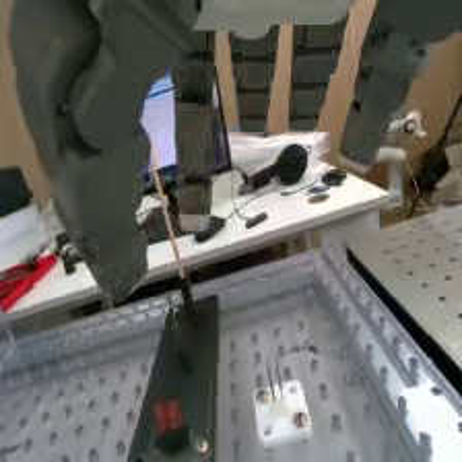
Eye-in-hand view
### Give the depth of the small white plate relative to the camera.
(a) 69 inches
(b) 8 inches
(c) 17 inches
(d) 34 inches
(b) 8 inches

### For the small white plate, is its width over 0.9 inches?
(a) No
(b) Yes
(b) Yes

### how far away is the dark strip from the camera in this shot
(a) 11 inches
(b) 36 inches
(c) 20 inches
(a) 11 inches

